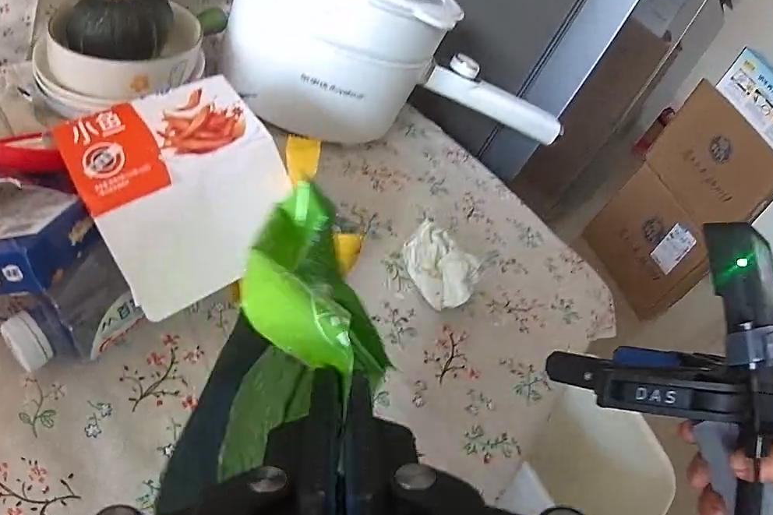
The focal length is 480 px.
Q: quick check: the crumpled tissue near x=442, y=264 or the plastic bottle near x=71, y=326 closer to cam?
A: plastic bottle
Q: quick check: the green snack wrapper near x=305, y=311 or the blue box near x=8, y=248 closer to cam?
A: green snack wrapper
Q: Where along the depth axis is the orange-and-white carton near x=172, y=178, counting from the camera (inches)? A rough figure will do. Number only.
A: 10
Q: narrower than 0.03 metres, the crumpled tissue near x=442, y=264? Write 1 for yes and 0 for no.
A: 0
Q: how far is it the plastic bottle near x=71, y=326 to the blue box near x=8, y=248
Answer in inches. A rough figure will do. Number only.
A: 2
